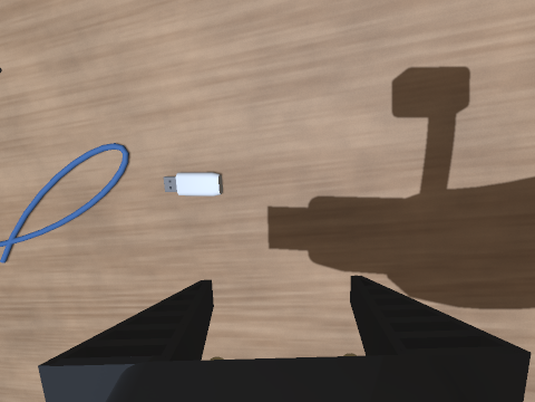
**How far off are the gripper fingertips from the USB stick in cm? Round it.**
15 centimeters

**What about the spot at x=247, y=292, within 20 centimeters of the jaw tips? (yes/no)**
yes

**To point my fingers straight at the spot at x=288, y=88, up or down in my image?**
up

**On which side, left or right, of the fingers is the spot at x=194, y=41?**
left

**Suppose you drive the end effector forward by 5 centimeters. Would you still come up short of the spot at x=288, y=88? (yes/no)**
yes

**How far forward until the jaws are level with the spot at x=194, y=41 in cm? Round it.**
14 centimeters

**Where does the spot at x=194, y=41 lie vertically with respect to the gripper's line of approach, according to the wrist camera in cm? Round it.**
12 centimeters up

